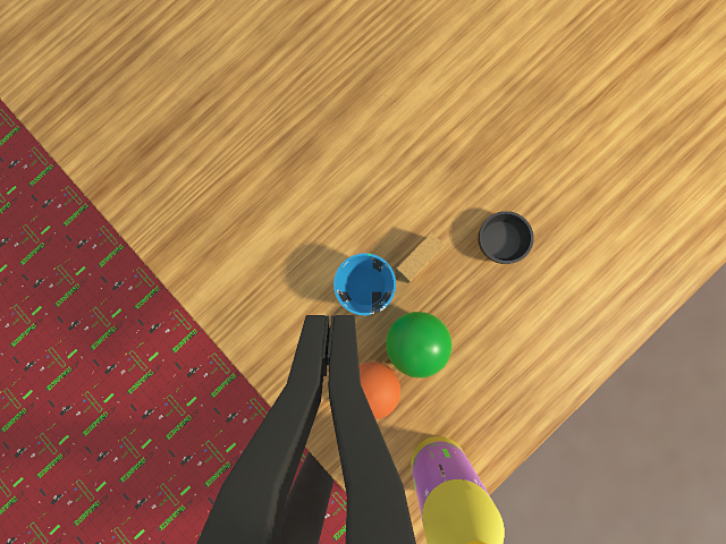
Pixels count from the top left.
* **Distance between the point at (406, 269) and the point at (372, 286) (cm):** 5
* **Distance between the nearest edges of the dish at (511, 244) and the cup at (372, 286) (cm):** 10
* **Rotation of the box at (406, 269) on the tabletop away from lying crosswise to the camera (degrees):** 46
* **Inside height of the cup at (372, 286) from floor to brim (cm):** 4
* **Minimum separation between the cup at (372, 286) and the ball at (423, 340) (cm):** 2
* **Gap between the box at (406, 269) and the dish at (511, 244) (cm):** 4
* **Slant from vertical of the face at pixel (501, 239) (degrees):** 90
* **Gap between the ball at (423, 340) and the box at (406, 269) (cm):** 3
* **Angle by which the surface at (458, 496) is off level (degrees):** 62
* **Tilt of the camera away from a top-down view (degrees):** 6
